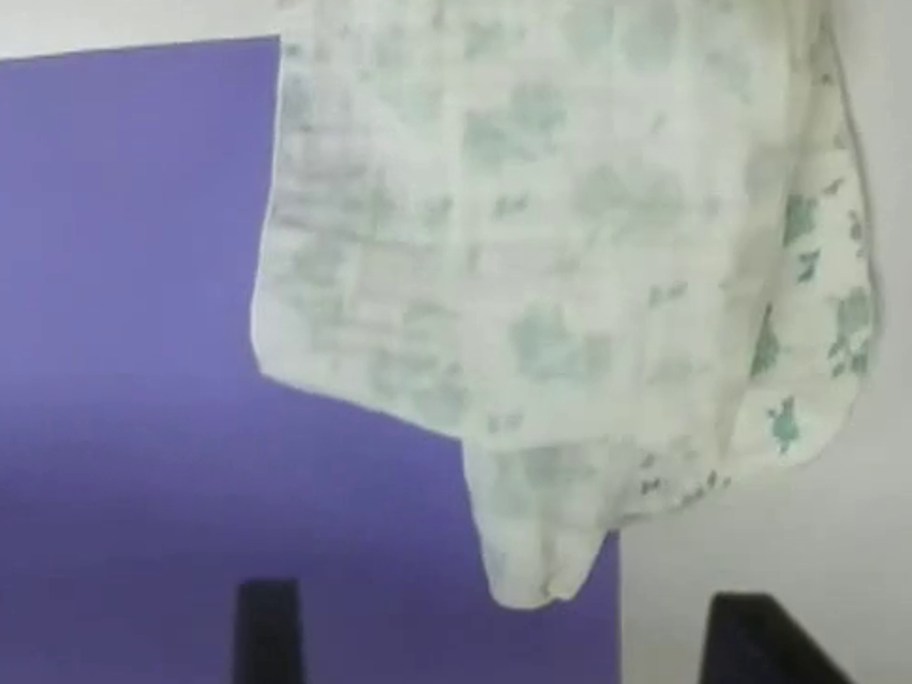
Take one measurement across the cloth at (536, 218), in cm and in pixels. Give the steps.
Physical span ≈ 15.7 cm
Edge pixels: (268, 218), (863, 218)
Span in the image = 863 - 268 = 595 px
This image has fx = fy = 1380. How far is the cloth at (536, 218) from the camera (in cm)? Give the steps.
Distance from the camera = focal length * physical span / span in the image = 1380 * 15.7 / 595 = 36.4 cm
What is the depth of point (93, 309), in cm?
39.5
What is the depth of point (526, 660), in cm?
42.8
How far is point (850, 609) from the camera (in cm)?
41.1
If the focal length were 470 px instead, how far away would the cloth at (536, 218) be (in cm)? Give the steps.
Distance from the camera = focal length * physical span / span in the image = 470 * 15.7 / 595 = 12.4 cm
